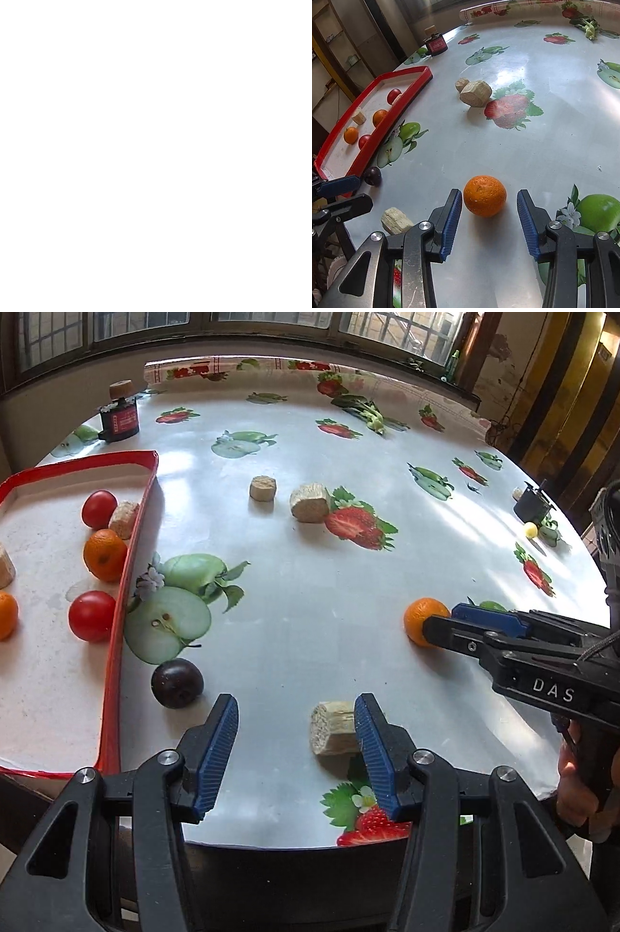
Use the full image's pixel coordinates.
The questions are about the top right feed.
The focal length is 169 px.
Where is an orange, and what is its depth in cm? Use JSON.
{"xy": [485, 196], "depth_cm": 12.0}
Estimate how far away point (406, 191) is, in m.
0.179
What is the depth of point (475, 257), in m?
0.121
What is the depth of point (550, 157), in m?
0.155
